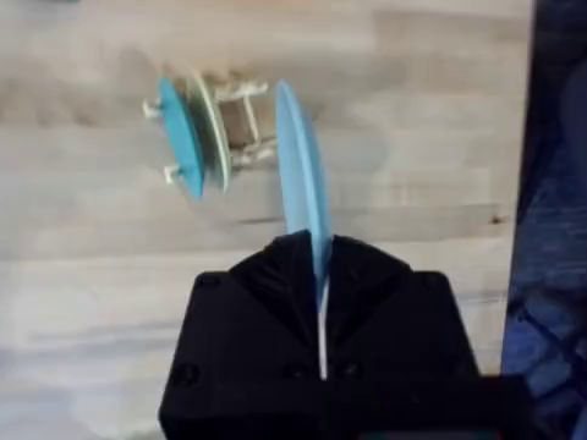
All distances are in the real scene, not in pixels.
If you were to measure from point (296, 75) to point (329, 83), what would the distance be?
3.8 centimetres

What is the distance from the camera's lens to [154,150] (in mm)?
468

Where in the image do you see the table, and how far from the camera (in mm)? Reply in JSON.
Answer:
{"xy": [66, 293], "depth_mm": 477}

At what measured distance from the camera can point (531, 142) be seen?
61.92 inches

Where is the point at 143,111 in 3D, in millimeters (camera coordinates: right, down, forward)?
(-151, -110, 459)

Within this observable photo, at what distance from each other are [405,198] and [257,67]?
9.01 inches

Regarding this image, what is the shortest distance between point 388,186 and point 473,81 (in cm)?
16.6

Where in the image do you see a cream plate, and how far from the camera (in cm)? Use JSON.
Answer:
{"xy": [214, 121], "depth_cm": 36.3}

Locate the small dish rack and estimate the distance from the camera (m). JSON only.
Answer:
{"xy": [241, 120], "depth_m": 0.480}

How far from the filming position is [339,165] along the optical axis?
1.681 ft

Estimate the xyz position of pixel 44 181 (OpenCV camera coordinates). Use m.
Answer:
(-0.244, -0.038, 0.453)

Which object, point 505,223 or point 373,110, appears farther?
point 505,223

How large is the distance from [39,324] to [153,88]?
27.0cm

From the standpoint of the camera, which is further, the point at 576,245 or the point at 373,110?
the point at 576,245

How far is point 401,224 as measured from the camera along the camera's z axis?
0.54 meters

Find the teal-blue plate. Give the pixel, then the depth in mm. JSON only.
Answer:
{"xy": [181, 132], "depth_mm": 379}

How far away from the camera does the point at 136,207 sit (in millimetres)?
475

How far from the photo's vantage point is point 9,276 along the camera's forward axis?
463 millimetres

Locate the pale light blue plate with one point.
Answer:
[299, 165]

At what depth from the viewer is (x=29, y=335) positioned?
1.568 feet

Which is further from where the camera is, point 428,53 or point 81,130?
point 428,53

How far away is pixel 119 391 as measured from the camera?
510 millimetres
